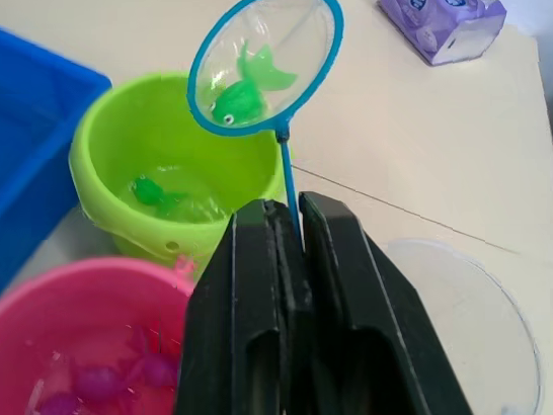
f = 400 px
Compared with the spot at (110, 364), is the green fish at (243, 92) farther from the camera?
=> No.
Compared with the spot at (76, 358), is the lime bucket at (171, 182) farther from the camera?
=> Yes.
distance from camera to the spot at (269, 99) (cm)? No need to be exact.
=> 17cm.
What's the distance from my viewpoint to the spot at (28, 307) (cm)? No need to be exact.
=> 16cm.
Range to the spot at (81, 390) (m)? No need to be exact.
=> 0.19m.
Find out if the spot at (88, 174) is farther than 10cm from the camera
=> Yes.
